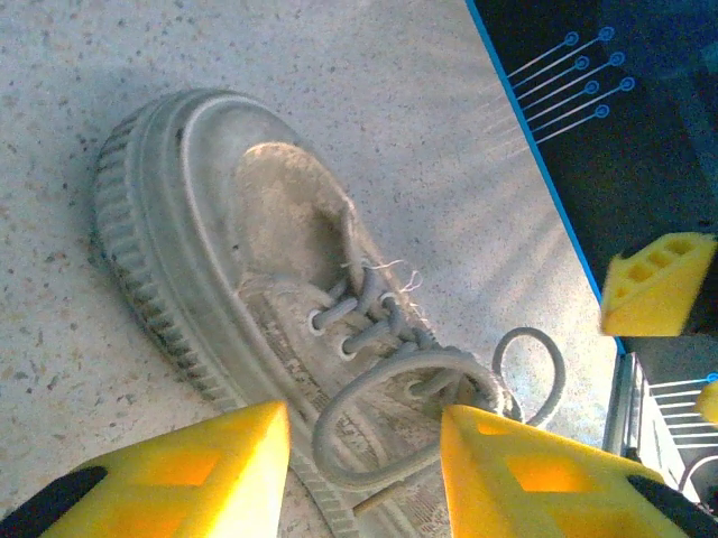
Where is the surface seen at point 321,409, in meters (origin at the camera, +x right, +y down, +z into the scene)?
(-0.012, 0.045, 0.139)

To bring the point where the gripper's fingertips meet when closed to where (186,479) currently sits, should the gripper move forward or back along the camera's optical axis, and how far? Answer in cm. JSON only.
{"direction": "back", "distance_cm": 2.0}

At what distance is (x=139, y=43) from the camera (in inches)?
7.27

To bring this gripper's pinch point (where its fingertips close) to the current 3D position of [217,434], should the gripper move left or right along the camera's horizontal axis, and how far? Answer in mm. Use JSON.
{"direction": "left", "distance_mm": 26}

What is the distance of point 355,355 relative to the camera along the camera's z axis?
6.05 inches

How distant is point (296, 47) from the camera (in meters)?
0.27

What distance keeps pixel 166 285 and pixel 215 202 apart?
0.03 metres

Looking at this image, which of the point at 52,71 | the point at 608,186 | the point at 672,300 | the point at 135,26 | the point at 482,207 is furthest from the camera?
the point at 608,186

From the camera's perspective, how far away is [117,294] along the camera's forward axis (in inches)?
5.81

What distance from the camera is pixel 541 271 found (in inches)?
18.98

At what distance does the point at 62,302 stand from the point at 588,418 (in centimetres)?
48.0

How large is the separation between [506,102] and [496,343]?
385 millimetres

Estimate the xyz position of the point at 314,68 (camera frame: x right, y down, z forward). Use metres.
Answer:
(-0.028, -0.127, 0.276)

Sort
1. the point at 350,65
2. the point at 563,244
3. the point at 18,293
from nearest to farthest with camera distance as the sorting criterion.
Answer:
the point at 18,293
the point at 350,65
the point at 563,244

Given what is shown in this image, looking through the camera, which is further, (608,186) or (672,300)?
(608,186)

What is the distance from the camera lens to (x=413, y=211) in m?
0.31

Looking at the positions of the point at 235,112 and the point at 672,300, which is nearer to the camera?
the point at 235,112

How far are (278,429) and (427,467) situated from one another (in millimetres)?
87

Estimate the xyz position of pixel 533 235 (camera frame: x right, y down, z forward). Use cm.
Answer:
(20.1, -3.7, 50.1)

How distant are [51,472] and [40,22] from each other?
153 millimetres

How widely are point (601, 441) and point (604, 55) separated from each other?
0.51 m

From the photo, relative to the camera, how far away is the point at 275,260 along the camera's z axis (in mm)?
161

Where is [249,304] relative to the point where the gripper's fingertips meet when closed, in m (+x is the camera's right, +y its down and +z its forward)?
(-0.034, -0.023, 0.039)

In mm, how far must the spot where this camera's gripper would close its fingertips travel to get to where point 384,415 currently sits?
63

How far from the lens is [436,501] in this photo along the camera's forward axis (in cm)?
15.2

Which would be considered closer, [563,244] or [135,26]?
[135,26]

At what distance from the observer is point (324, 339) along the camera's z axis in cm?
14.7
